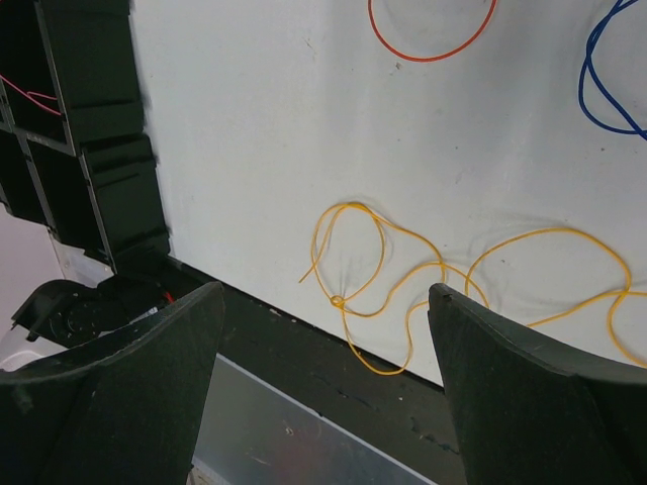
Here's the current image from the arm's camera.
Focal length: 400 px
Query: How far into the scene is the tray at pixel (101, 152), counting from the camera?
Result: 0.38 m
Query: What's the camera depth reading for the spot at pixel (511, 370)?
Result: 0.08 m
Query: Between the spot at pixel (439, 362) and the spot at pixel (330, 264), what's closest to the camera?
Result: the spot at pixel (439, 362)
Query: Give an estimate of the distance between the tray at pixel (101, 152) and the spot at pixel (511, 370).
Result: 0.41 m
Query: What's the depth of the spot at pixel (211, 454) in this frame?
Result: 0.70 m
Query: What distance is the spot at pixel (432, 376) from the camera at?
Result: 0.34 m
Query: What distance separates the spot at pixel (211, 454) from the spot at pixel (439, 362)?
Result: 0.70 m
